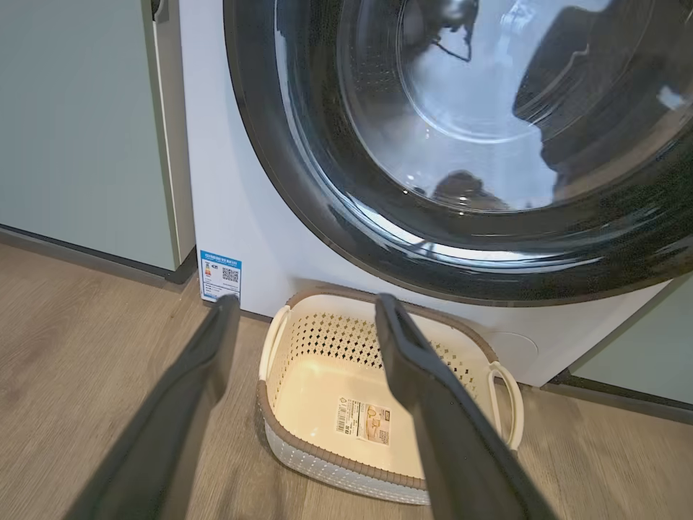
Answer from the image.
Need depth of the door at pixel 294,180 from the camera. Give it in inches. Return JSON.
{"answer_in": 15.0}
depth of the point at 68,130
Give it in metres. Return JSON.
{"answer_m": 0.405}
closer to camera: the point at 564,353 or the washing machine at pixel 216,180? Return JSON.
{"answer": "washing machine at pixel 216,180"}
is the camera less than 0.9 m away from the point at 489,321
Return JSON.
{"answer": true}
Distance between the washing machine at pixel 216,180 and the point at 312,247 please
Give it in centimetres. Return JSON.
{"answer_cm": 15.3}
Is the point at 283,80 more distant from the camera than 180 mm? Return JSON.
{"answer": true}
